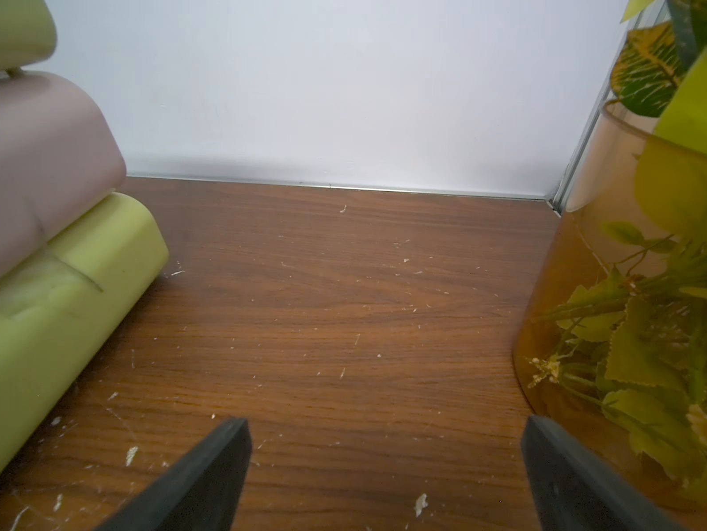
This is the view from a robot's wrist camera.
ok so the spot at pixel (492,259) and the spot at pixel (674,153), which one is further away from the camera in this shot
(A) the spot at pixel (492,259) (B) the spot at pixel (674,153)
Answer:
A
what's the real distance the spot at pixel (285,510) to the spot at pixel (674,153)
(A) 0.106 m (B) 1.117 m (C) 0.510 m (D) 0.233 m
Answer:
D
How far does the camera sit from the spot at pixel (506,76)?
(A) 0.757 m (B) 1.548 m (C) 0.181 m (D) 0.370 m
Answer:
D
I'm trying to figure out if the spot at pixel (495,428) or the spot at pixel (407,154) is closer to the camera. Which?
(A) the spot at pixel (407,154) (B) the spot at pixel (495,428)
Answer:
B
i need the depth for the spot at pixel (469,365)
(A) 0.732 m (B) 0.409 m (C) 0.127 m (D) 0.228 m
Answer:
D
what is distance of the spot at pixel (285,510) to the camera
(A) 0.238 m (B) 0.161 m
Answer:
B
